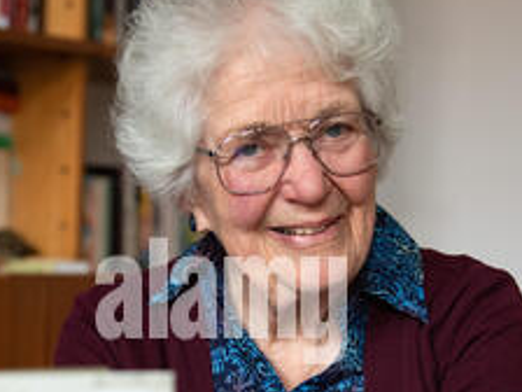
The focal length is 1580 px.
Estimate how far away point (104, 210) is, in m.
3.21
